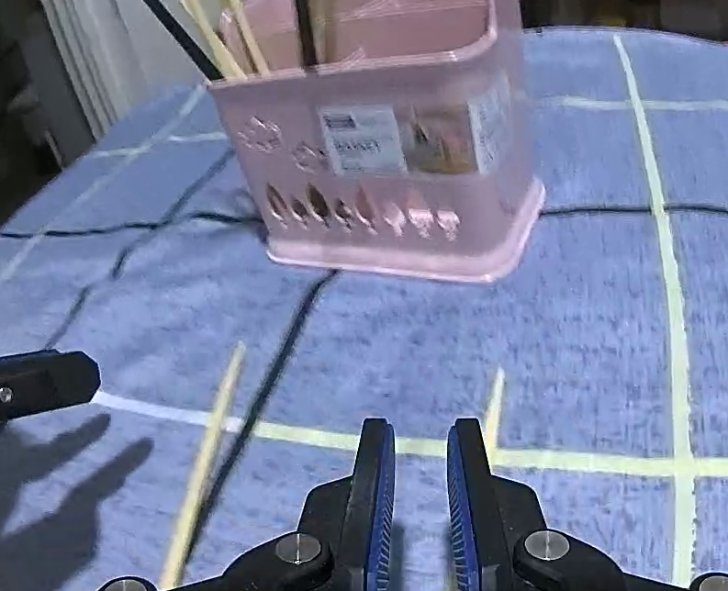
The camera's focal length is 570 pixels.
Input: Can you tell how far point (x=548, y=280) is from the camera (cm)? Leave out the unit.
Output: 24.6
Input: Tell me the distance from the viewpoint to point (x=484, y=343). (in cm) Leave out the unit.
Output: 22.9
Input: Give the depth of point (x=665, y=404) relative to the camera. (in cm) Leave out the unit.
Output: 18.1
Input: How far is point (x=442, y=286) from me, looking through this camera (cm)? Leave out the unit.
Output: 26.2
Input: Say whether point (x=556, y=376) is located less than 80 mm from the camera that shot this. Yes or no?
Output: no
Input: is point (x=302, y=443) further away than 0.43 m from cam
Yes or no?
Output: no
